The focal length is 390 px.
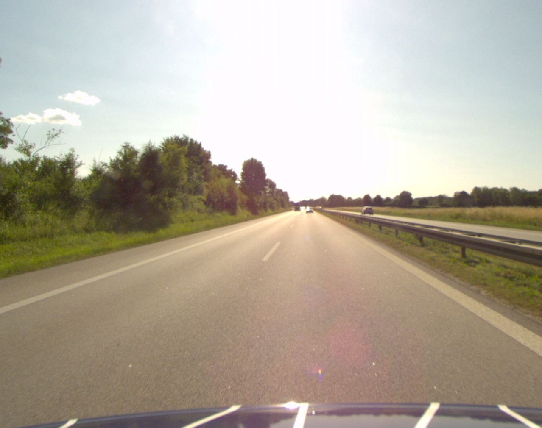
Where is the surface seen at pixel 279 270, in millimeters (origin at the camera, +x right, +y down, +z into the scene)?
(276, 1478, 10242)

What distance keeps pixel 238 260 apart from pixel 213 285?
12.9 ft

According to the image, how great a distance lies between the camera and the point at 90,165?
31330 mm

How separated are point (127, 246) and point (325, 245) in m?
8.80

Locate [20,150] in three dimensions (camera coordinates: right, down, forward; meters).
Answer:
(-11.34, -2.92, 18.83)

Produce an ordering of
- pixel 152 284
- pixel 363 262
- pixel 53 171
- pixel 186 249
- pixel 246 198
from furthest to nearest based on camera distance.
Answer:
pixel 246 198, pixel 53 171, pixel 186 249, pixel 363 262, pixel 152 284

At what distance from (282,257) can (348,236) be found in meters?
7.83

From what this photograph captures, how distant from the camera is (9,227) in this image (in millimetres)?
16411

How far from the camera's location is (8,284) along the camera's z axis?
988 cm

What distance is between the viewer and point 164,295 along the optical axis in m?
7.79

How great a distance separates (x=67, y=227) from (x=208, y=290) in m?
14.6

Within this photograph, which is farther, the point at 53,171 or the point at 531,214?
the point at 531,214

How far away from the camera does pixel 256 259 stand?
12.4 m

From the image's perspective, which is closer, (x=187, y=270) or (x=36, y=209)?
(x=187, y=270)

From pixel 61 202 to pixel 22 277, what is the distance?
37.9ft

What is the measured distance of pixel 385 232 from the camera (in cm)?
2104

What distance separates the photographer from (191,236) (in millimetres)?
23996

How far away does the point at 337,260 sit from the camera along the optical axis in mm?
11119

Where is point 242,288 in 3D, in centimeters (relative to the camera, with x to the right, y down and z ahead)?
(-53, 154, 805)

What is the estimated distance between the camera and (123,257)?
1454 cm

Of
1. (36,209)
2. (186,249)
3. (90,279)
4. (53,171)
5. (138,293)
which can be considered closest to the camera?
(138,293)

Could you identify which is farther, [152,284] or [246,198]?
[246,198]

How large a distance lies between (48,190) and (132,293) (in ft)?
57.4
